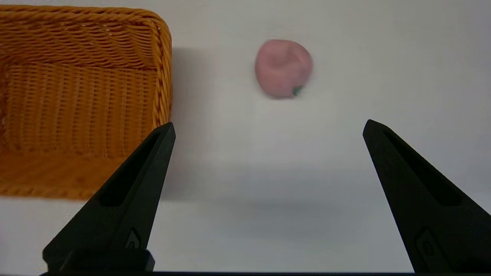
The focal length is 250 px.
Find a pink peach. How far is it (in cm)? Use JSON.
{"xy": [284, 68], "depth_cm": 27.8}
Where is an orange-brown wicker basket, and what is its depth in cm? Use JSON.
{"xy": [77, 103], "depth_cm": 32.7}
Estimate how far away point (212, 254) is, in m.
0.322
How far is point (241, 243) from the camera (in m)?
0.320
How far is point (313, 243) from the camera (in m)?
0.314
